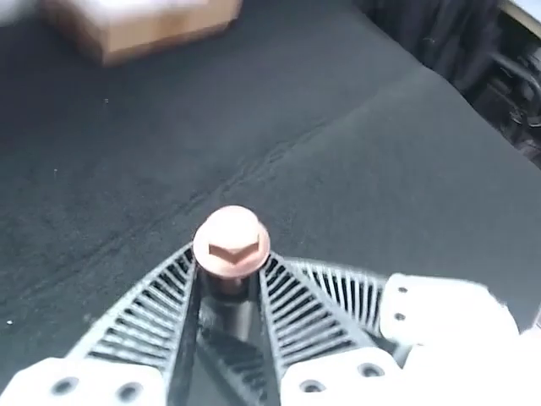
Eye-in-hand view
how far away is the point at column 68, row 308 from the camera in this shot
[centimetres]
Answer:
about 24.7 cm
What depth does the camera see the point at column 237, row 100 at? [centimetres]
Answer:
about 37.2 cm
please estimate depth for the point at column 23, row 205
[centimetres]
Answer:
about 27.1 cm
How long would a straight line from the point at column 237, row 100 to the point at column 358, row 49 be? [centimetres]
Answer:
about 18.8 cm
